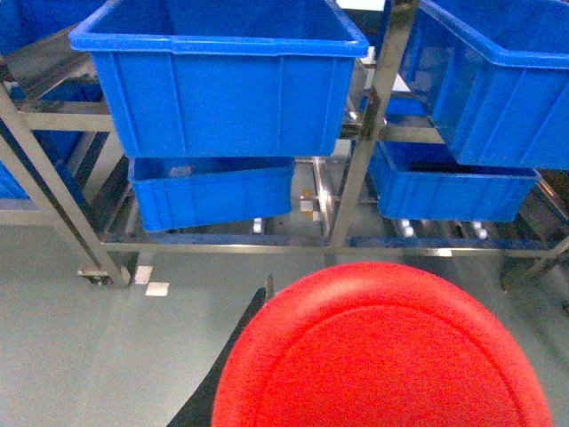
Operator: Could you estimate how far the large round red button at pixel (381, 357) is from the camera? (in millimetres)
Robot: It's about 72 millimetres away.
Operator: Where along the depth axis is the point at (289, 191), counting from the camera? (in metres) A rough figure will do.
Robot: The depth is 1.02 metres.
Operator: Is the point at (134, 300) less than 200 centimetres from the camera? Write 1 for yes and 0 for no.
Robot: 1
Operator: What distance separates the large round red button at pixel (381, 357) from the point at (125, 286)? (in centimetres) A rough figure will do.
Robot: About 126 centimetres, straight-line.
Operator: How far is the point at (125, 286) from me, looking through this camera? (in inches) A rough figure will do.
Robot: The depth is 47 inches.
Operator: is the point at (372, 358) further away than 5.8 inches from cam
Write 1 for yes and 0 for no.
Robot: 0
